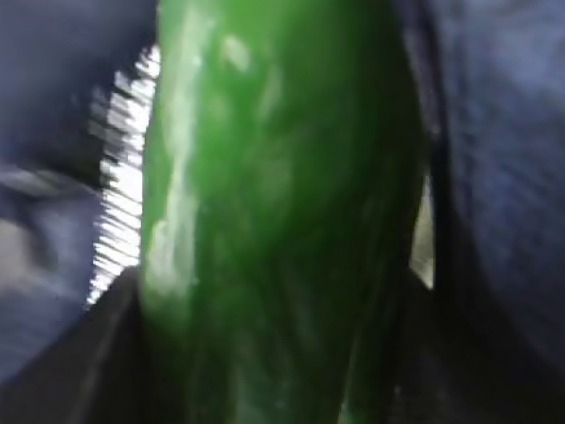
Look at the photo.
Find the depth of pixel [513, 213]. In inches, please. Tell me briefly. 3.4 inches or so.
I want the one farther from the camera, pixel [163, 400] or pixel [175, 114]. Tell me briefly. Pixel [163, 400], I'd say.
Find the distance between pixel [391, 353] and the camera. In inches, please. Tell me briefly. Depth: 4.0 inches.
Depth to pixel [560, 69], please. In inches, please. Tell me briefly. 3.0 inches.
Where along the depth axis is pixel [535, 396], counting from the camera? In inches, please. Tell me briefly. Roughly 3.1 inches from the viewpoint.
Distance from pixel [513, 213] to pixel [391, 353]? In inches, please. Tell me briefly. About 1.2 inches.
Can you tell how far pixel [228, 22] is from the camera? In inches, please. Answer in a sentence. Its depth is about 2.8 inches.
